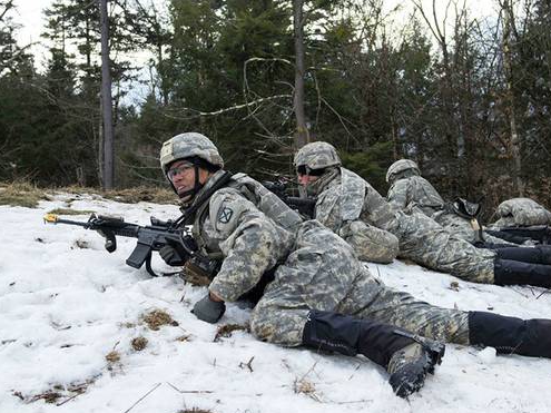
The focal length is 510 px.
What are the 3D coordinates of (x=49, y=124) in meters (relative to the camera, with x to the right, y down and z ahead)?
(-11.68, -4.26, 26.59)

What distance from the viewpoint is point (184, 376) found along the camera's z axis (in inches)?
113

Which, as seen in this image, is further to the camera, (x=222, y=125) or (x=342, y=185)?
(x=222, y=125)

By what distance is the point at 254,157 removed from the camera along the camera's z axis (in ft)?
57.4

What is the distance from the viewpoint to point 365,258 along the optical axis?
20.1 feet

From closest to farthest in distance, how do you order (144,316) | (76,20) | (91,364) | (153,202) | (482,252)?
(91,364), (144,316), (482,252), (153,202), (76,20)

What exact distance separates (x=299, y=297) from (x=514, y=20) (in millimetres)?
14644

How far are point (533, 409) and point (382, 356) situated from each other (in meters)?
0.86

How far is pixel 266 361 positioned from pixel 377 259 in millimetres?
3288

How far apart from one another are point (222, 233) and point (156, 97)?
1888 centimetres

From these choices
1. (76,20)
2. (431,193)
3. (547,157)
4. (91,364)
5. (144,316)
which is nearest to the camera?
(91,364)

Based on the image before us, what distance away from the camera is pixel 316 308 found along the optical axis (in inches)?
139

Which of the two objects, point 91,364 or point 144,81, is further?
point 144,81

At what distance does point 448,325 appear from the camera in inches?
140

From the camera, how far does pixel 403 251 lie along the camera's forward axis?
655 centimetres

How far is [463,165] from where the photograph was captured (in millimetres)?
15045

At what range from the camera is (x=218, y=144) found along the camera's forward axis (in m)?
17.1

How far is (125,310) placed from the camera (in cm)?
380

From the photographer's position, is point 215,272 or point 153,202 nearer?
point 215,272

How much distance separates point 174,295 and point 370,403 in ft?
6.94

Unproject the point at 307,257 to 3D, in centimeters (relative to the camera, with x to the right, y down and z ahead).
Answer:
(24, 37, 370)

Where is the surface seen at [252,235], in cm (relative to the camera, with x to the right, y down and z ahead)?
(-16, 20, 356)

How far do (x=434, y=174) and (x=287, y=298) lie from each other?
44.0ft
